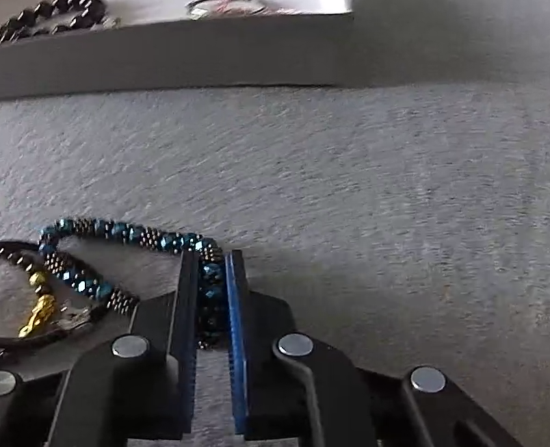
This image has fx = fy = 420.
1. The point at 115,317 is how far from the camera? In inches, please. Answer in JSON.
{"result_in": 4.8}
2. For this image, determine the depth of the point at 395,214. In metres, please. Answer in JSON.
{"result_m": 0.144}
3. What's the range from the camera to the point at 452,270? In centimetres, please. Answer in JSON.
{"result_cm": 12.9}
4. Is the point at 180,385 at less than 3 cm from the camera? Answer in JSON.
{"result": false}
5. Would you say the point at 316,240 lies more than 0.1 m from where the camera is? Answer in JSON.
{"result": true}
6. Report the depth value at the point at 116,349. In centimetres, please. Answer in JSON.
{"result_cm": 7.6}
